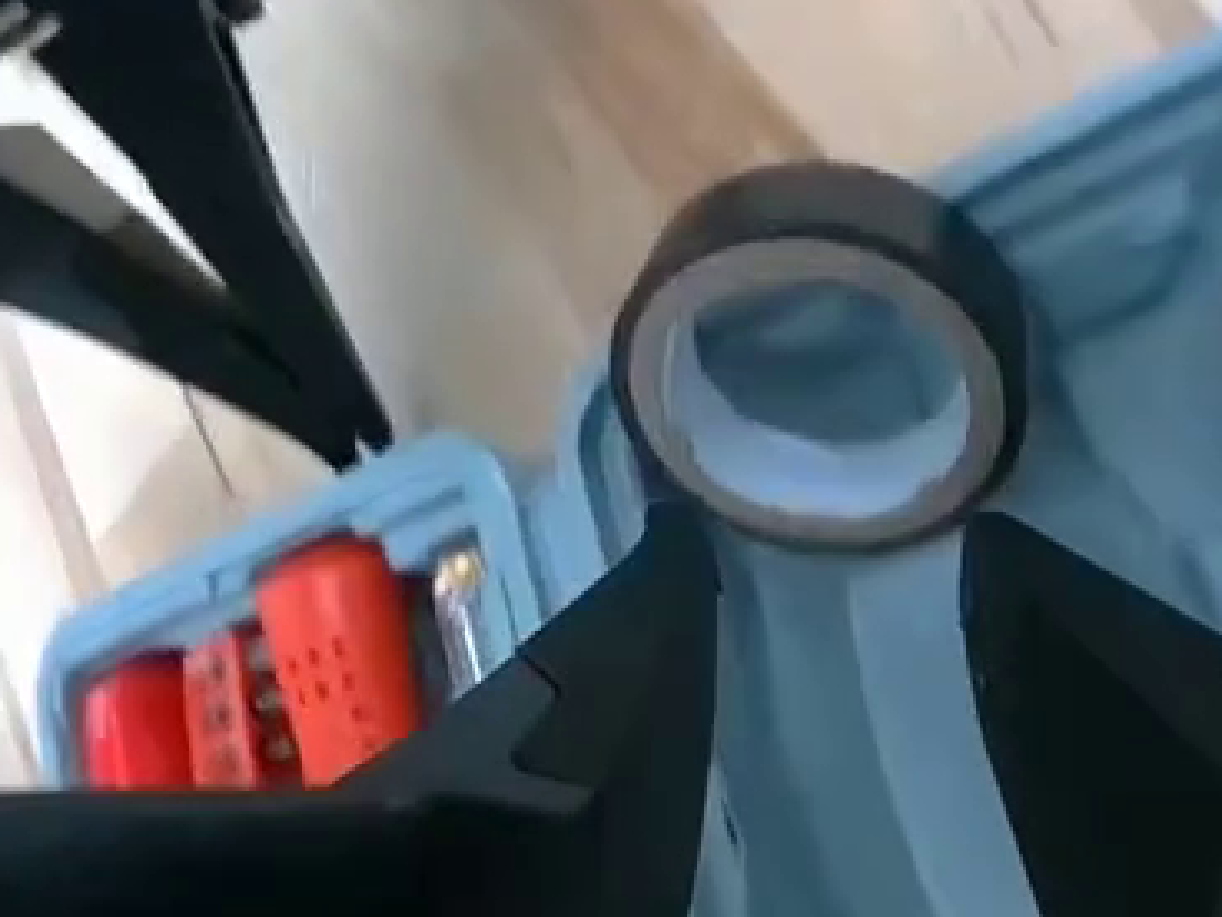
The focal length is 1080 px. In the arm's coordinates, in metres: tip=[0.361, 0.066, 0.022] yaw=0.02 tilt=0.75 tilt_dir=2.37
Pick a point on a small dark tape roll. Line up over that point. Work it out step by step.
Small dark tape roll: pixel (818, 403)
Spot straight below the gripper: (898, 566)
Offset right in the image ≈ -0.010 m
Offset up in the image ≈ 0.018 m
Image right, in the arm's axes = (cos(yaw), sin(yaw)) = (cos(0.02), sin(0.02)) = (1.000, 0.020)
Image up, in the arm's axes = (-sin(yaw), cos(yaw)) = (-0.020, 1.000)
Move = offset right * image right + offset up * image up = -0.010 * (1.000, 0.020) + 0.018 * (-0.020, 1.000) = (-0.010, 0.018) m
Target = tip + move = (0.361, 0.066) + (-0.010, 0.018) = (0.351, 0.084) m
Distance to move = sqrt((-0.010)^2 + 0.018^2) = 0.021 m
Lined up already (within 0.02 m)? 0.021 >= 0.02, so no
